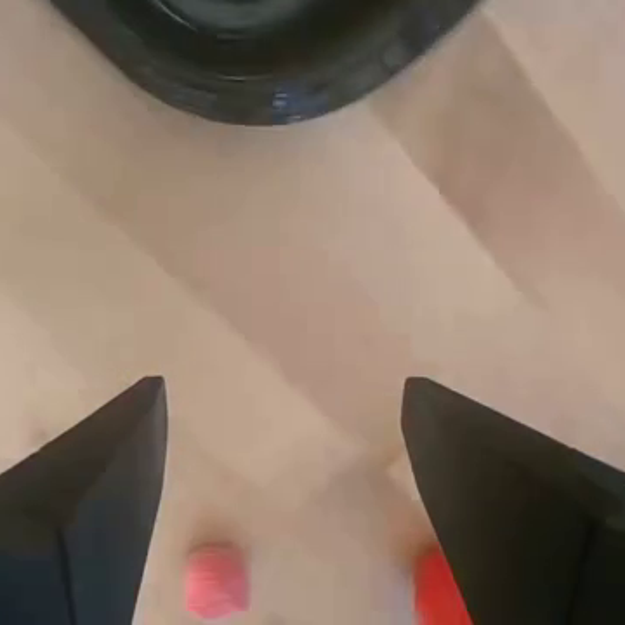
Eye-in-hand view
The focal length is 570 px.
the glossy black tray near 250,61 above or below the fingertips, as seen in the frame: above
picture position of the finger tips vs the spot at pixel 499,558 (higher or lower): higher
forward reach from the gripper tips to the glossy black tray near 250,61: 10.8 cm
